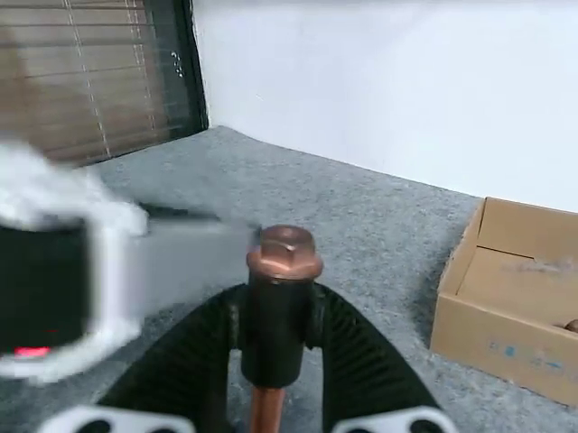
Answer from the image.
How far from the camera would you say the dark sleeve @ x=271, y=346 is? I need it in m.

Roughly 0.114 meters

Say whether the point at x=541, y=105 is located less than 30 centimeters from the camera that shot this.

No

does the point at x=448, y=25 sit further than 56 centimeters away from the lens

No

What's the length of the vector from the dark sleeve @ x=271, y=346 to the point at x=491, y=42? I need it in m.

Roughly 0.419 meters

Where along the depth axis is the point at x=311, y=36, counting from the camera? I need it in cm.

Roughly 54.9 centimeters

